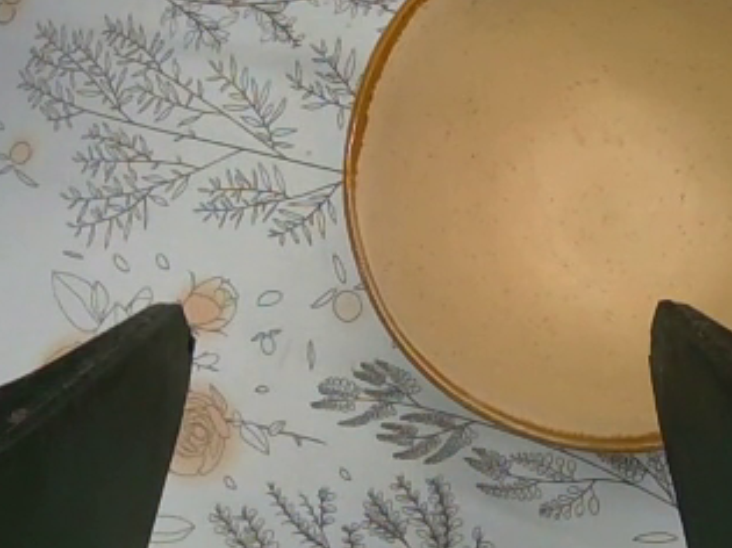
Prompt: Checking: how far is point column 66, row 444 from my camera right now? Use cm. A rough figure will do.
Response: 10

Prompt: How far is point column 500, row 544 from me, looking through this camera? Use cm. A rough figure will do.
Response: 25

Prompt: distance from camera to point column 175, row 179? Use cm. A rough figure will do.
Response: 30

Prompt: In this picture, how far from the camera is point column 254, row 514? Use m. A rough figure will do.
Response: 0.28

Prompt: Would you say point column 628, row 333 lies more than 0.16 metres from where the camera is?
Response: Yes.

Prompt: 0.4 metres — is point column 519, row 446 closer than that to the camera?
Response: Yes.

